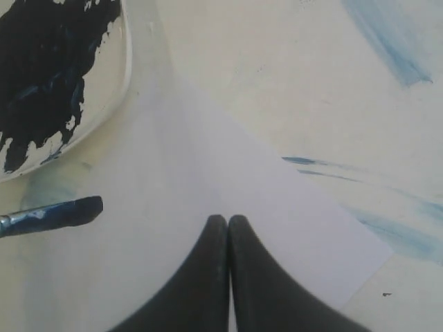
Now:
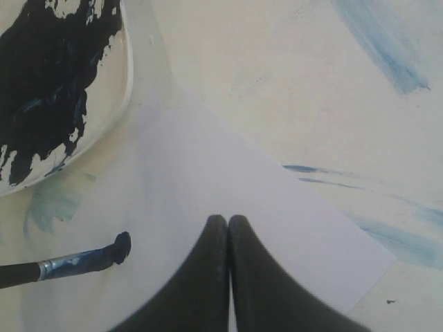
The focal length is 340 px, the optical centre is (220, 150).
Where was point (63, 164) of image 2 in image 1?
[59, 152]
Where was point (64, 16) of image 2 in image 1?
[62, 2]
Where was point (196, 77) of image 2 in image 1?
[195, 66]
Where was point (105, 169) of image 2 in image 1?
[102, 158]
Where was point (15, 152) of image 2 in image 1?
[11, 139]
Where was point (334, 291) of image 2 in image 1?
[330, 283]
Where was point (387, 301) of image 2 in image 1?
[383, 294]
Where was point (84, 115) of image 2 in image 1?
[81, 103]
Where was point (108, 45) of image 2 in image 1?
[106, 32]
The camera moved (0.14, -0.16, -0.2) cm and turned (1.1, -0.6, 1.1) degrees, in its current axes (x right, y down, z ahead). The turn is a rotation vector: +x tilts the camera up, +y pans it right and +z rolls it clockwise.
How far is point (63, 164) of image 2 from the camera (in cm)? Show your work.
Same point in image 1: (59, 152)
Lens distortion: small
With the camera's turn undone = (59, 152) rotated by (-1.1, 0.6, -1.1) degrees = (63, 162)
Parallax in y = 162 - 164 = -2 px, too small to triangulate
Estimated depth: about 28.4 cm
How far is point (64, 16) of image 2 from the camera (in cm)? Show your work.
Same point in image 1: (62, 2)
Lens distortion: small
With the camera's turn undone = (62, 2) rotated by (-1.1, 0.6, -1.1) degrees = (65, 13)
Parallax in y = 13 - 16 = -3 px, too small to triangulate
Estimated depth: about 31.1 cm
